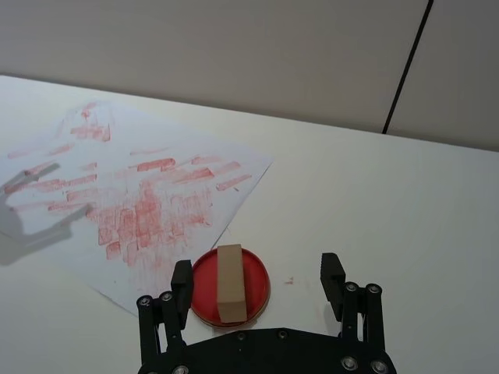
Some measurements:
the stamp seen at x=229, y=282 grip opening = 1.8 cm
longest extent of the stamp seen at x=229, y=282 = 5.3 cm
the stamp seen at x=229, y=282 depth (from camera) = 20.2 cm
